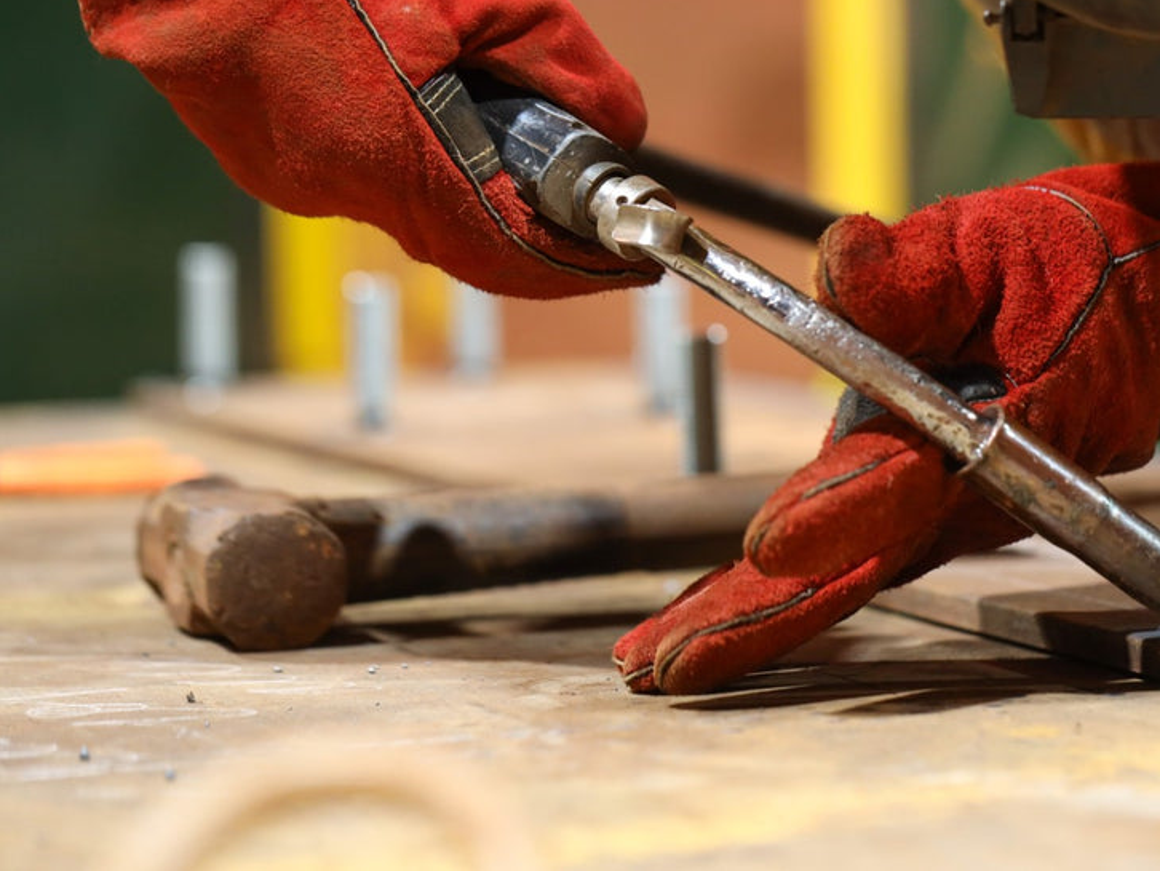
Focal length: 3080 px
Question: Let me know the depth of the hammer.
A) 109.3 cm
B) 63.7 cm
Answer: A)

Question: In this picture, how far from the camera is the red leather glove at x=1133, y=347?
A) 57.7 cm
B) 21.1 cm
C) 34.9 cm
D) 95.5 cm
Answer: D)

